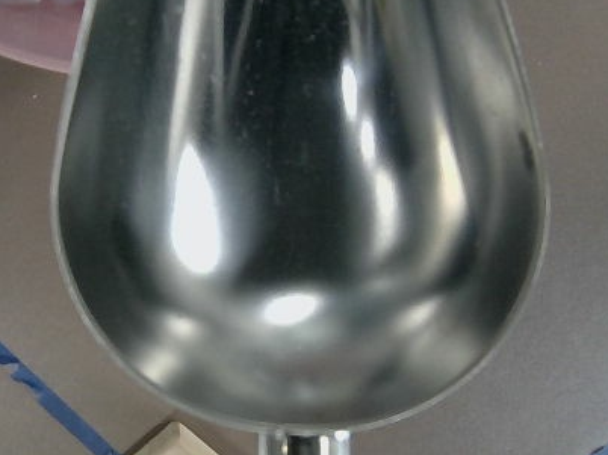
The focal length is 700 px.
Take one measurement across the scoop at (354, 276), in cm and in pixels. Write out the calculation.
Actual size ≈ 7.5 cm
Edge pixels: (67, 276), (530, 276)
Size in the image = 530 - 67 = 463 px
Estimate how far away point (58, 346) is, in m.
0.349
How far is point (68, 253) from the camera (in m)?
0.115
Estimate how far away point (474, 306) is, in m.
0.105
